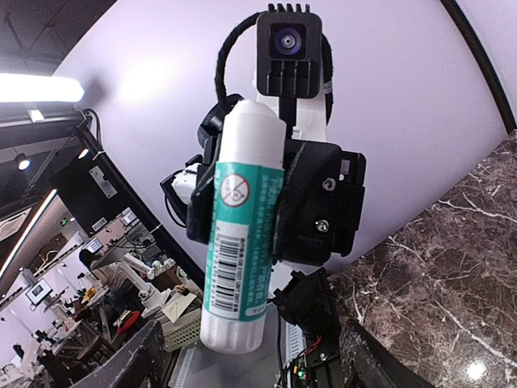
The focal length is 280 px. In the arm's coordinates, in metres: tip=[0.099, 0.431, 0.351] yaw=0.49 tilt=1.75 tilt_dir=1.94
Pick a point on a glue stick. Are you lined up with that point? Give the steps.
Glue stick: at (240, 234)
Going straight down, the gripper lands at: (252, 335)
Offset right in the image ≈ 0.021 m, ignoring height (the point only appears left of the landing spot because of the viewpoint)
Offset up in the image ≈ 0.001 m
Image right, in the arm's axes = (cos(yaw), sin(yaw)) = (cos(0.49), sin(0.49)) = (0.882, 0.471)
Image up, in the arm's axes = (-sin(yaw), cos(yaw)) = (-0.471, 0.882)
Move = offset right × image right + offset up × image up = 0.021 × (0.882, 0.471) + 0.001 × (-0.471, 0.882) = (0.018, 0.011) m
Goal = tip + move = (0.099, 0.431) + (0.018, 0.011) = (0.117, 0.442) m
Length of the move = √(0.018² + 0.011²) = 0.021 m
Lined up (within 0.02 m)? 0.021 ≥ 0.02, so no
